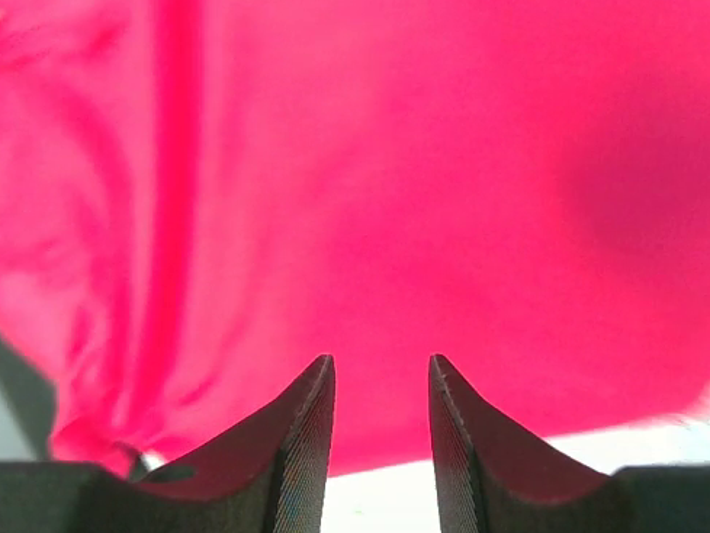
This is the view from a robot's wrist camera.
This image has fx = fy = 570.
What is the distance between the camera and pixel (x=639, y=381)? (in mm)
231
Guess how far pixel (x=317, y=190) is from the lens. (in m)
0.280
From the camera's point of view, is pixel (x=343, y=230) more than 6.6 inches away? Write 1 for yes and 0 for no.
1
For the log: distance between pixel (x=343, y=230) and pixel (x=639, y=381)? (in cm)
14.9
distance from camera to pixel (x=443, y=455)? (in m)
0.099
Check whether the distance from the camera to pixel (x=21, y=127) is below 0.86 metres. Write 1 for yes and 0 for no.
1
